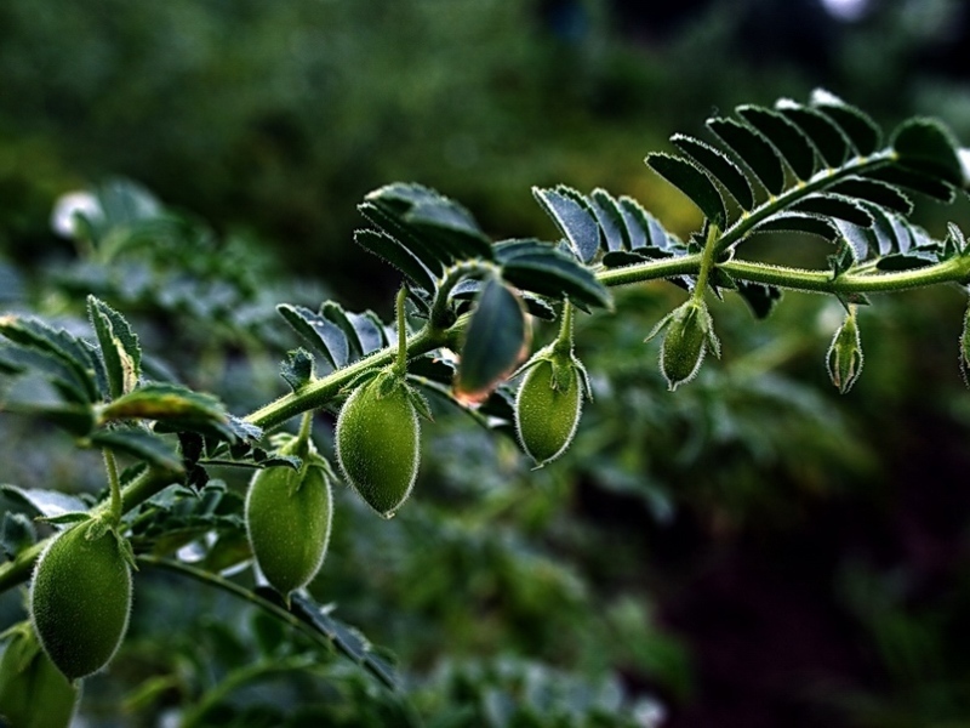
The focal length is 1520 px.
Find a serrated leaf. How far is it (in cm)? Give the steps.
Location: (434, 221)
Edges: (378, 188), (490, 255)
Size in pixels = sqrt((490 - 378)^2 + (255 - 188)^2) = 131 px
True size ≈ 1.8 cm
Distance from the camera = focal length * true size / size in pixels = 1520 * 1.8 / 131 = 20.9 cm
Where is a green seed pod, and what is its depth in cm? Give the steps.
Location: (81, 598)
Edges: (74, 678), (89, 521)
Size in pixels = sqrt((89 - 74)^2 + (678 - 521)^2) = 158 px
True size ≈ 2.4 cm
Distance from the camera = focal length * true size / size in pixels = 1520 * 2.4 / 158 = 23.1 cm
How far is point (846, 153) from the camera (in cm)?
22.7
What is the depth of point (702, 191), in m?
0.238
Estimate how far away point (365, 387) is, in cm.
23.4
